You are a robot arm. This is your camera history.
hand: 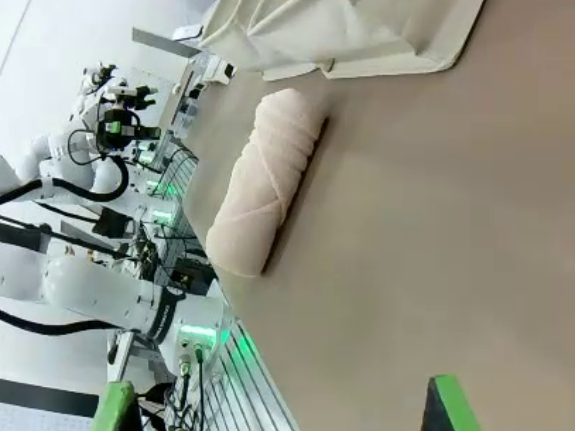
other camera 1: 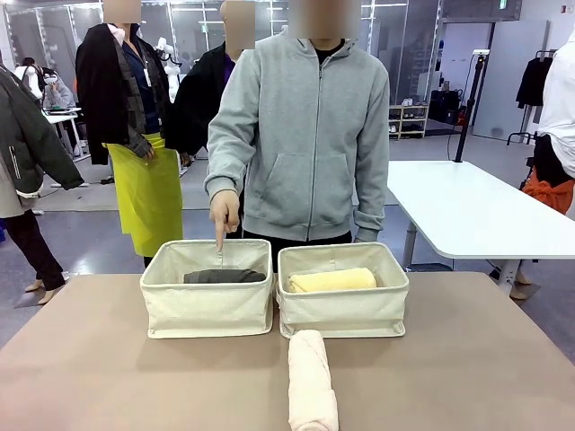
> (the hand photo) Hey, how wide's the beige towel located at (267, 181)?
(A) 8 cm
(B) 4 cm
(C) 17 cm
A
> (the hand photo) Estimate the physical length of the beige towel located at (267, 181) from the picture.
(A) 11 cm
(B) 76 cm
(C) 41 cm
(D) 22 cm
D
